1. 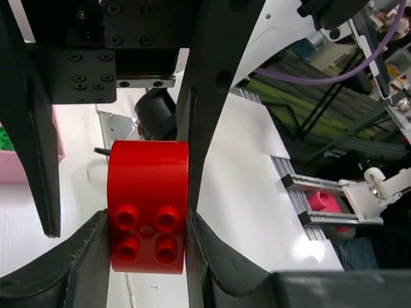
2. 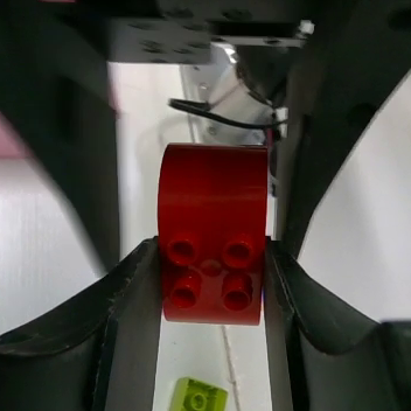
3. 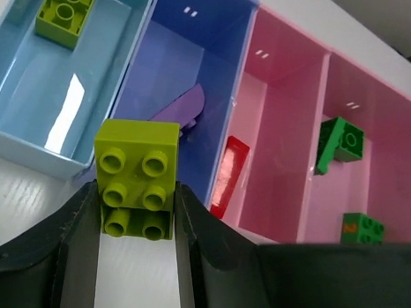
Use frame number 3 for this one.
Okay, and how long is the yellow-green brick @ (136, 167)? The estimate for the length of the yellow-green brick @ (136, 167) is 0.048m.
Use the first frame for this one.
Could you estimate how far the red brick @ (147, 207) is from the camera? Looking through the camera, the red brick @ (147, 207) is about 0.135m away.
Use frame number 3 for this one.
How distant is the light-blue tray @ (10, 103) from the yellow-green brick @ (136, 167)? Straight-line distance, the yellow-green brick @ (136, 167) to the light-blue tray @ (10, 103): 0.151m.
